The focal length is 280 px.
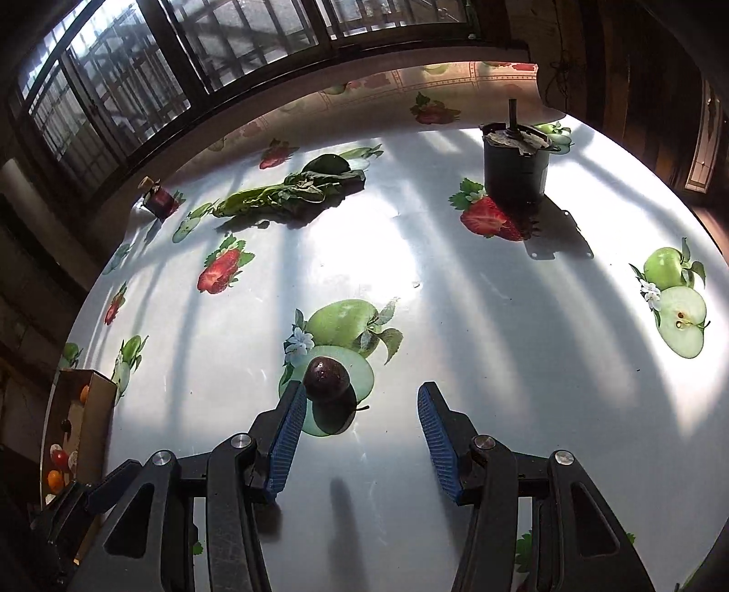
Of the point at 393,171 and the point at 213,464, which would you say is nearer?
the point at 213,464

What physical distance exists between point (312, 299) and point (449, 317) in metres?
0.097

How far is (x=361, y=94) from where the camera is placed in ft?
1.140

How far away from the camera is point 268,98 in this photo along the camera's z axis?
2.634 ft

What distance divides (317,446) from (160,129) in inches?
63.89

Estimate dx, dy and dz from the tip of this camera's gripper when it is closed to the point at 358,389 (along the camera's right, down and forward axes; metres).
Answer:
(-0.002, 0.006, 0.026)

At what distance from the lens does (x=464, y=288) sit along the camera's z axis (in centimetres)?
17.2

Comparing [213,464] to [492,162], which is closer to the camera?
[213,464]

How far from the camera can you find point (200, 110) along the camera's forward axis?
0.875 m

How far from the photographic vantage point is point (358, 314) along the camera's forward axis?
184mm

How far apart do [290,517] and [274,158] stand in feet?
1.570

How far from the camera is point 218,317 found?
22.3 cm

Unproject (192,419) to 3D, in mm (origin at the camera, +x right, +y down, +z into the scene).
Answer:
(-126, 79, 172)

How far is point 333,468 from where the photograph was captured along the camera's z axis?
134 mm

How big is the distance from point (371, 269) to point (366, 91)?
0.353 metres

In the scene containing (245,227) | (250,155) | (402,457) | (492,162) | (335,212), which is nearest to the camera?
(402,457)

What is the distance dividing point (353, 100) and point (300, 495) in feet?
1.639

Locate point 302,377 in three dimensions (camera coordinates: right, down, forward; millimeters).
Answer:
(-36, 39, 169)

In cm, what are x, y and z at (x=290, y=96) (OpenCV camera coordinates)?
(-26.5, -83.6, 80.6)

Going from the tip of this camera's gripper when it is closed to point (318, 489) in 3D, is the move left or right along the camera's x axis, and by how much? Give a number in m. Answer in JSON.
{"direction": "left", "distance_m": 0.024}

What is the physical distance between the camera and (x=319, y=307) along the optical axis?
0.196 metres

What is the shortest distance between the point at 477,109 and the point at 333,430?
18.59 inches

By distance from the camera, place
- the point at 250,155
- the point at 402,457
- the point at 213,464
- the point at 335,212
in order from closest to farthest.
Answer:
the point at 213,464
the point at 402,457
the point at 335,212
the point at 250,155

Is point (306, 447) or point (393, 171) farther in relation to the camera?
point (393, 171)

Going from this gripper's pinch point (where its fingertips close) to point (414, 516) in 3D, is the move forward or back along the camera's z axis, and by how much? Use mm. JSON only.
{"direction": "back", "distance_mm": 20}

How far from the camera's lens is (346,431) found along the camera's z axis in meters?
0.144

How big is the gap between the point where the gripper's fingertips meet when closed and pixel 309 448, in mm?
51
